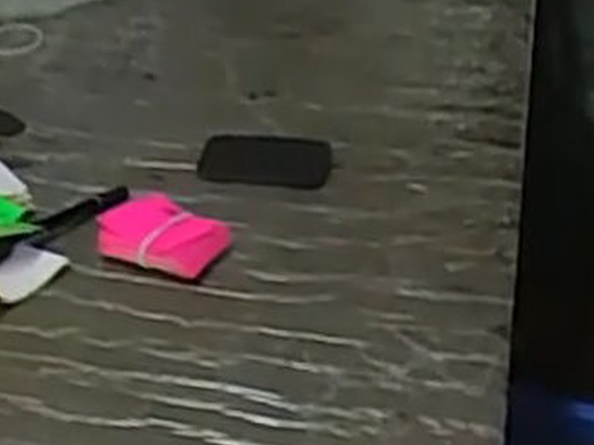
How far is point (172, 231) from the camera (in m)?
0.73
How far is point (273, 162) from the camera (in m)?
0.83
